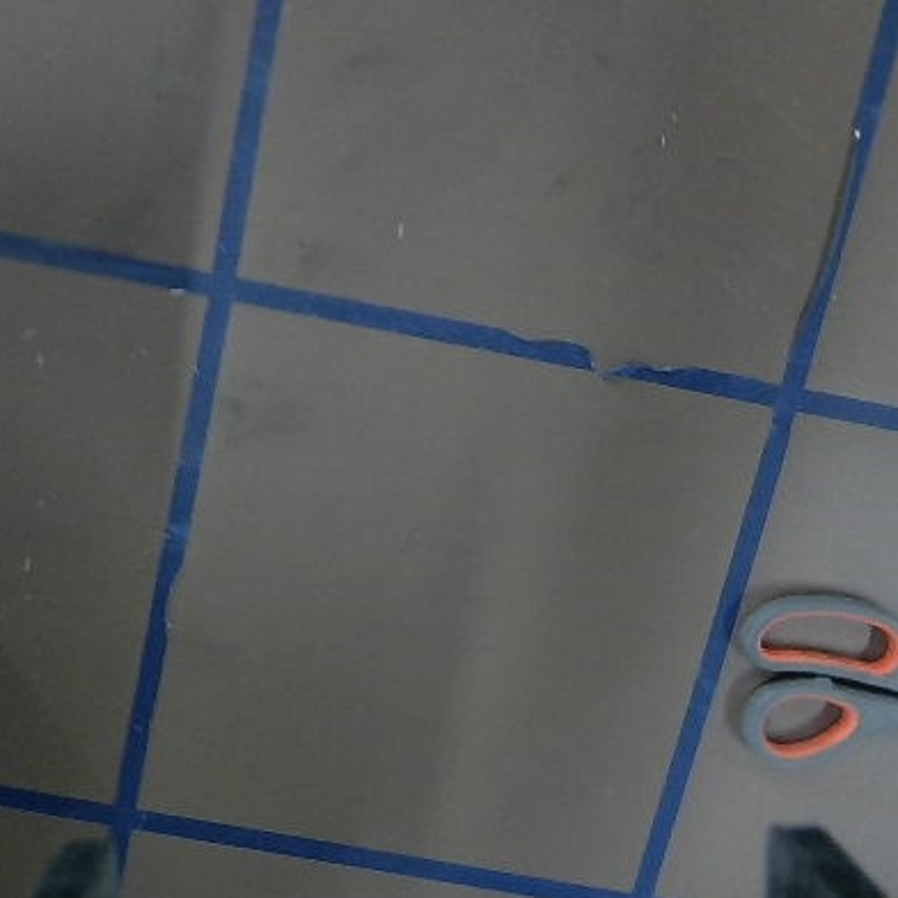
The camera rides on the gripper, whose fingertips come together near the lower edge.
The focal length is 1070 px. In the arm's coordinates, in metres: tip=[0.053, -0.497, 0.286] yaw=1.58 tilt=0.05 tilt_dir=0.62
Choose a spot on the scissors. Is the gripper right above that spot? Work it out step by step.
Scissors: pixel (871, 690)
Where the gripper would land: (370, 512)
Gap right in the picture ≈ 0.222 m
Gap up in the picture ≈ -0.089 m
Picture right, in the arm's axes = (cos(yaw), sin(yaw)) = (cos(1.58), sin(1.58)) = (-0.009, 1.000)
Picture up, in the arm's axes = (-sin(yaw), cos(yaw)) = (-1.000, -0.009)
Move = gap right * picture right + gap up * picture up = 0.222 * (-0.009, 1.000) + (-0.089) * (-1.000, -0.009) = (0.087, 0.223) m
Target = tip + move = (0.053, -0.497) + (0.087, 0.223) = (0.140, -0.274) m
Length of the move = sqrt(0.087^2 + 0.223^2) = 0.239 m
Lined up (within 0.02 m)? 0.239 >= 0.02, so no
